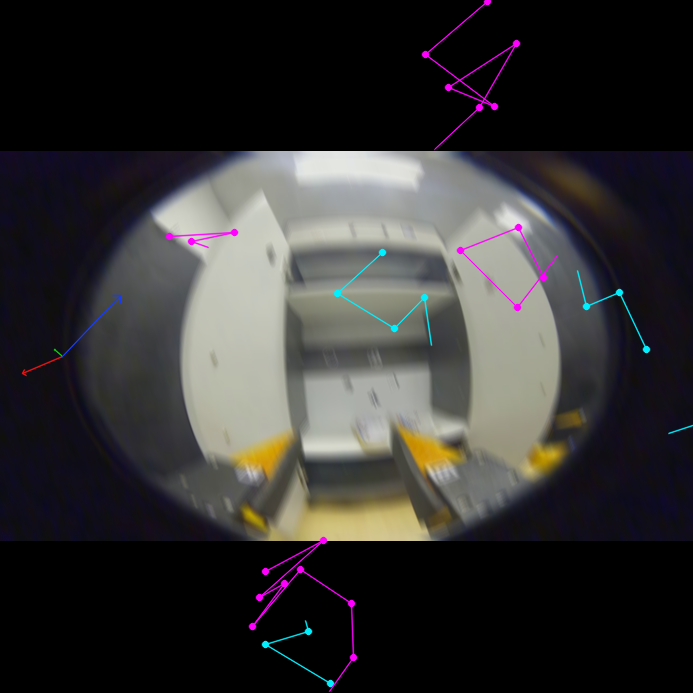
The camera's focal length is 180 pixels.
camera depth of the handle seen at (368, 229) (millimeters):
430
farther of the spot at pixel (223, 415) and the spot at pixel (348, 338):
spot at pixel (348, 338)
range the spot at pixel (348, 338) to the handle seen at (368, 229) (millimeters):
468
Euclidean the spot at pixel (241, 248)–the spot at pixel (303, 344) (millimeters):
519
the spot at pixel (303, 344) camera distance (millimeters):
679
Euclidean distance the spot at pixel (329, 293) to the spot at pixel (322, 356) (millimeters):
302
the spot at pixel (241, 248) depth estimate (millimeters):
184
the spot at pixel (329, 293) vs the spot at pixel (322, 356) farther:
spot at pixel (322, 356)
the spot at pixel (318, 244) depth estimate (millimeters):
423
